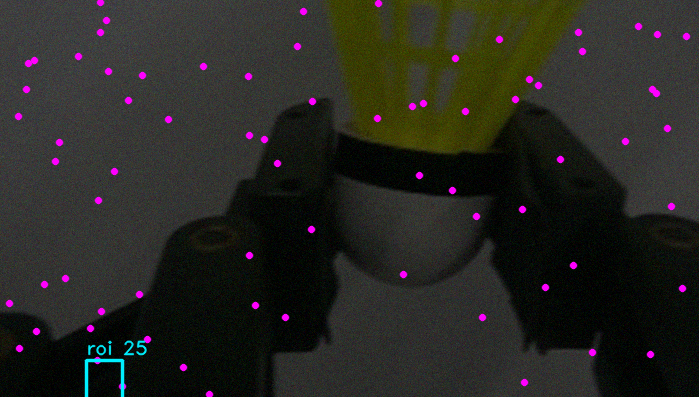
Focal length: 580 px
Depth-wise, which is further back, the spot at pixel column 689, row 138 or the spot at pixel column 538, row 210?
the spot at pixel column 689, row 138
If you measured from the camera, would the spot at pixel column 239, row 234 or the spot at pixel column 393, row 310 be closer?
the spot at pixel column 239, row 234
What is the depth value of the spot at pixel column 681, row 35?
165 mm
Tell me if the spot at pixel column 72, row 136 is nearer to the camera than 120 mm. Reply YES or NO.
NO
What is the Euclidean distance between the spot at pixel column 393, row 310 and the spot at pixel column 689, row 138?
99 mm
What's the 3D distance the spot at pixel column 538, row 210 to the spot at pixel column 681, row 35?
121 mm
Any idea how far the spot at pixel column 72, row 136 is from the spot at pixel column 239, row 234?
113 mm
